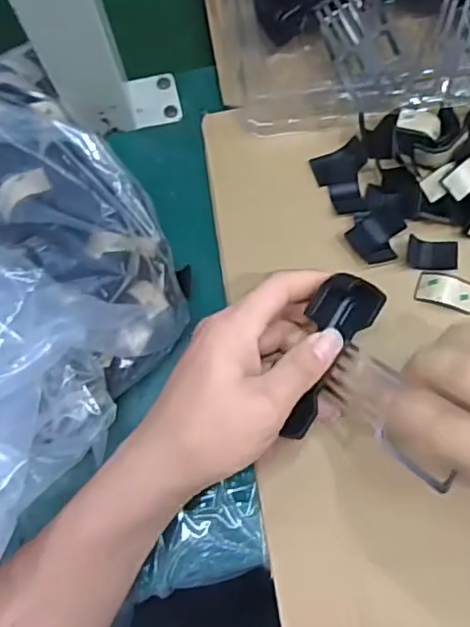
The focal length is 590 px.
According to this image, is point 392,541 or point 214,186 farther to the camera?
point 214,186

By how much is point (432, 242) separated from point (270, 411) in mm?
170

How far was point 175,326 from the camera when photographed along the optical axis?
1.212 ft

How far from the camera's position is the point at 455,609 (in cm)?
34.1

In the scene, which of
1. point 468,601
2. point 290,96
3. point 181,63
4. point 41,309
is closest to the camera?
point 41,309

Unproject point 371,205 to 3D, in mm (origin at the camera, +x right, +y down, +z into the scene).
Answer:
(92, -71, 391)

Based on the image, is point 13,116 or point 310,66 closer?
point 13,116

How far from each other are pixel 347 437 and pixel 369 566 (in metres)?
0.077

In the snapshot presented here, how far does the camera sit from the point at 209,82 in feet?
1.419

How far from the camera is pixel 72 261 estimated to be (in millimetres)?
318

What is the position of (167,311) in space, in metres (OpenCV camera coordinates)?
(-0.039, -0.001, 0.361)

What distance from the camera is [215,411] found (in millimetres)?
301

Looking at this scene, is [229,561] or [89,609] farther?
[229,561]

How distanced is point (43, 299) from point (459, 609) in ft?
0.972

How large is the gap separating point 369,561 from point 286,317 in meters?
0.155

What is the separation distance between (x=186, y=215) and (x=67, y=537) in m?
0.215

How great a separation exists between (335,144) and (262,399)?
0.648ft

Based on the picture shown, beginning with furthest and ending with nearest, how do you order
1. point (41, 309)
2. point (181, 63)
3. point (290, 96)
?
point (181, 63), point (290, 96), point (41, 309)

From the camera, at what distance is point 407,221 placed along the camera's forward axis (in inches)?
15.26

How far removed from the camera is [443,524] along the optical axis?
354 millimetres

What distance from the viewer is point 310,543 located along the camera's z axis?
348 mm

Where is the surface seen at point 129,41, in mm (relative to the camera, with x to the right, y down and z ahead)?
(-81, -212, 473)

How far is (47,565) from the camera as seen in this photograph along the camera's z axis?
0.297m
